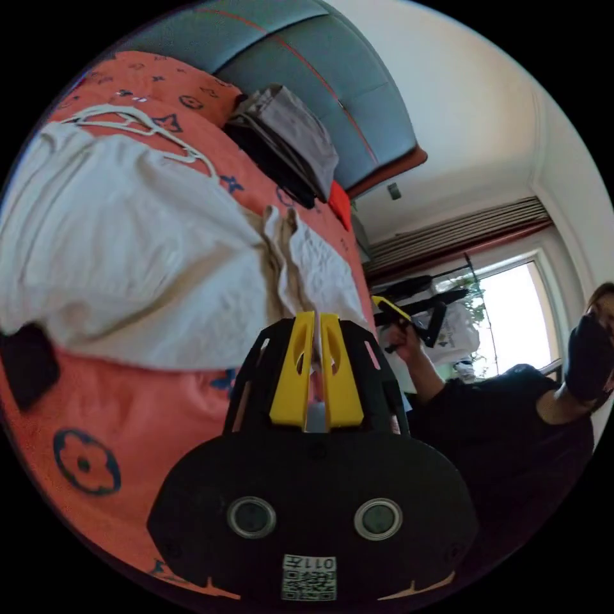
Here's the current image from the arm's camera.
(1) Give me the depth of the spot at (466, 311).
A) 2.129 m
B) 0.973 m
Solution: B
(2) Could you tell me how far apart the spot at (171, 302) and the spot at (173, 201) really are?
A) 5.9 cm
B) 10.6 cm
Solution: B
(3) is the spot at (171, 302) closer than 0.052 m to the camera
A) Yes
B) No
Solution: B
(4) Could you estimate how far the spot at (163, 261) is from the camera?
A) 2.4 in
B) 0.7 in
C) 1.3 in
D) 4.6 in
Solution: D
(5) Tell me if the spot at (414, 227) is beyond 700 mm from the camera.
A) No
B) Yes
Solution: B
